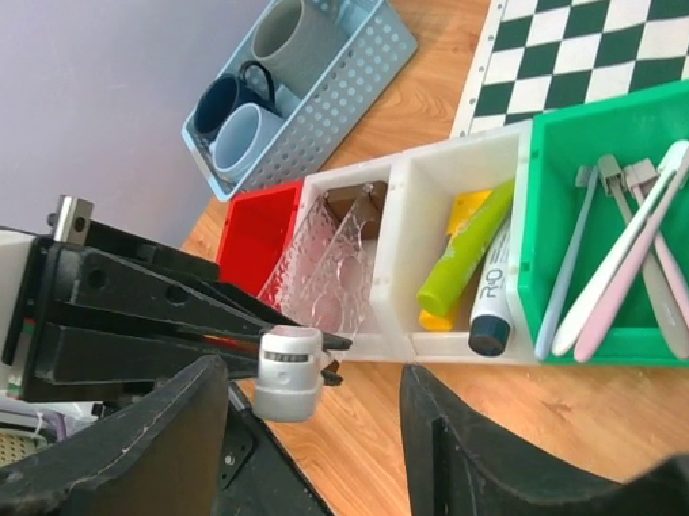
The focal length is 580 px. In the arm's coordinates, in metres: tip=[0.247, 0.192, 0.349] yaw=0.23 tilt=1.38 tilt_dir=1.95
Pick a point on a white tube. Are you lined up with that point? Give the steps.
White tube: pixel (490, 323)
Spot straight below the gripper: (311, 370)
Gap right in the picture ~ -0.058 m (measured in the arm's xy plane; from this camera angle, the point appears right of the landing spot)
Gap up in the picture ~ 0.117 m
Picture right, in the arm's axes = (cos(yaw), sin(yaw)) = (cos(0.23), sin(0.23)) = (0.974, 0.228)
Picture up, in the arm's axes = (-sin(yaw), cos(yaw)) = (-0.228, 0.974)
Move = gap right * picture right + gap up * picture up = -0.058 * (0.974, 0.228) + 0.117 * (-0.228, 0.974) = (-0.083, 0.101) m
New position = tip + move = (0.247, 0.192) + (-0.083, 0.101) = (0.164, 0.293) m
Distance to move = sqrt((-0.083)**2 + 0.101**2) = 0.131 m
Lined up (within 0.02 m)? 0.131 >= 0.02, so no
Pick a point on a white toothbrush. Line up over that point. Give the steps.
White toothbrush: pixel (578, 316)
Spot straight below the gripper: (311, 370)
Gap right in the picture ~ -0.002 m
Gap up in the picture ~ 0.113 m
Picture right, in the arm's axes = (cos(yaw), sin(yaw)) = (cos(0.23), sin(0.23)) = (0.974, 0.228)
Picture up, in the arm's axes = (-sin(yaw), cos(yaw)) = (-0.228, 0.974)
Move = gap right * picture right + gap up * picture up = -0.002 * (0.974, 0.228) + 0.113 * (-0.228, 0.974) = (-0.028, 0.110) m
New position = tip + move = (0.247, 0.192) + (-0.028, 0.110) = (0.219, 0.302) m
Distance to move = sqrt((-0.028)**2 + 0.110**2) = 0.114 m
Lined up before the move (within 0.02 m)? 0.114 >= 0.02, so no
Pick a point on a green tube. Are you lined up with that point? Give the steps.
Green tube: pixel (449, 276)
Spot straight below the gripper: (311, 370)
Gap right in the picture ~ -0.086 m (measured in the arm's xy plane; from this camera angle, the point appears right of the landing spot)
Gap up in the picture ~ 0.164 m
Picture right, in the arm's axes = (cos(yaw), sin(yaw)) = (cos(0.23), sin(0.23)) = (0.974, 0.228)
Picture up, in the arm's axes = (-sin(yaw), cos(yaw)) = (-0.228, 0.974)
Move = gap right * picture right + gap up * picture up = -0.086 * (0.974, 0.228) + 0.164 * (-0.228, 0.974) = (-0.121, 0.140) m
New position = tip + move = (0.247, 0.192) + (-0.121, 0.140) = (0.126, 0.332) m
Distance to move = sqrt((-0.121)**2 + 0.140**2) = 0.185 m
Lined up (within 0.02 m)? 0.185 >= 0.02, so no
